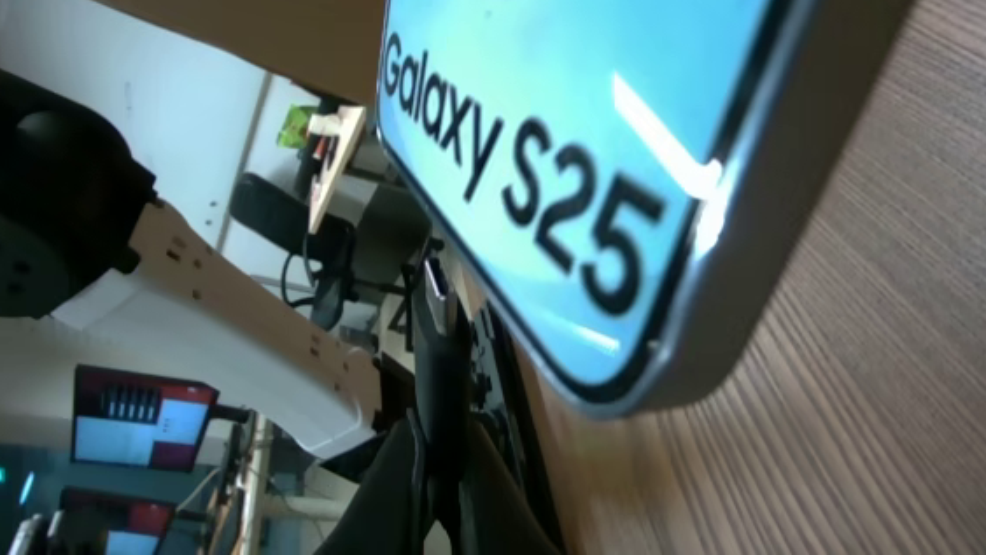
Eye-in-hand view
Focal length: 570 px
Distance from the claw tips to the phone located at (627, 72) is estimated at 0.075 m.
